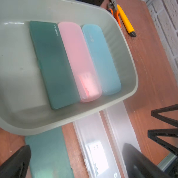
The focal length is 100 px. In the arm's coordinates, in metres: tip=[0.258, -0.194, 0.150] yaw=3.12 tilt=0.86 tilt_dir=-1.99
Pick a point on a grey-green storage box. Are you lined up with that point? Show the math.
Grey-green storage box: at (1, 61)
Where the gripper would land if lowered vertically: (53, 136)
Offset right in the image ≈ -0.111 m
Offset up in the image ≈ 0.136 m
Image right, in the arm's axes = (cos(yaw), sin(yaw)) = (cos(3.12), sin(3.12)) = (-1.000, 0.022)
Image up, in the arm's axes = (-sin(yaw), cos(yaw)) = (-0.022, -1.000)
Move = offset right × image right + offset up × image up = -0.111 × (-1.000, 0.022) + 0.136 × (-0.022, -1.000) = (0.108, -0.138) m
New position = tip + move = (0.258, -0.194) + (0.108, -0.138) = (0.366, -0.332) m
Length of the move = √(0.108² + (-0.138)²) = 0.175 m
Lined up (within 0.02 m)? 0.175 ≥ 0.02, so no
